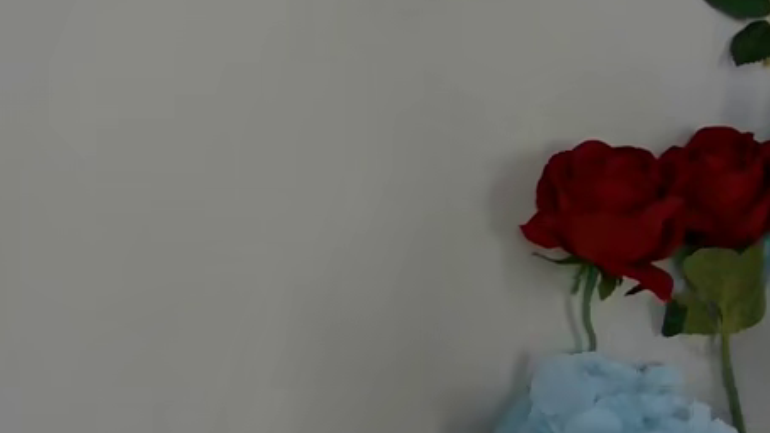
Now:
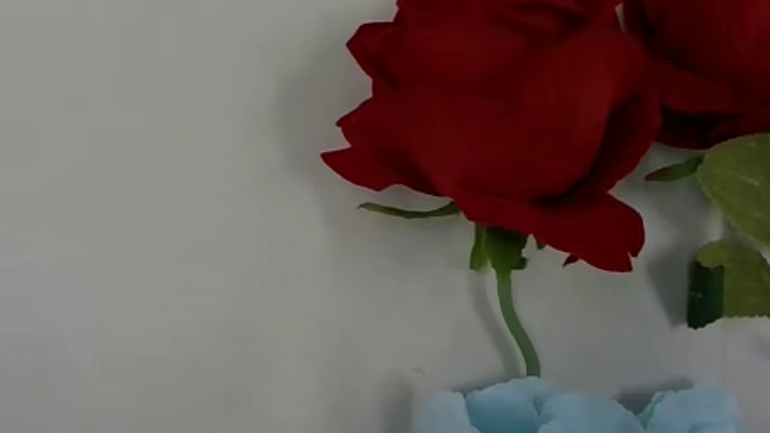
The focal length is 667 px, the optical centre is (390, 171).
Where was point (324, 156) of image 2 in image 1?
[520, 226]
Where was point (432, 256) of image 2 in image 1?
[549, 283]
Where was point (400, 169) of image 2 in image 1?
[558, 240]
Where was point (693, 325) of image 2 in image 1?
[665, 335]
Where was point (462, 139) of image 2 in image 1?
[607, 234]
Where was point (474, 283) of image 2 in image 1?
[567, 300]
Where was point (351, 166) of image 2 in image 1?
[533, 233]
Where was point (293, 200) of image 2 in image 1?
[488, 246]
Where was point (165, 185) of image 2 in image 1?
[428, 231]
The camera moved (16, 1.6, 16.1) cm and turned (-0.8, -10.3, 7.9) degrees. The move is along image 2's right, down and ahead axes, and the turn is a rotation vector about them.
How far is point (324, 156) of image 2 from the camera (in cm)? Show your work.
Same point in image 1: (520, 226)
Lens distortion: small
Corrected for the turn = (520, 226) rotated by (0.8, 10.3, -7.9) degrees = (656, 191)
Disparity in x = 656 - 324 = 332 px
Pixels from centre = 656 - 390 = 266 px
Depth = (focal length * move right - pixels from centre * move ahead) / disparity = (667 * 16 - 266 * 16.1) / 332 = (10672 - 4282.6) / 332 = 6389.4 / 332 = 19.2 cm
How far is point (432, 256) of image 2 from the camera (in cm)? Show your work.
Same point in image 1: (549, 283)
Lens distortion: small
Corrected for the turn = (549, 283) rotated by (0.8, 10.3, -7.9) degrees = (697, 247)
Disparity in x = 697 - 432 = 265 px
Pixels from centre = 697 - 390 = 307 px
Depth = (focal length * move right - pixels from centre * move ahead) / disparity = (667 * 16 - 307 * 16.1) / 265 = (10672 - 4942.7) / 265 = 5729.3 / 265 = 21.6 cm
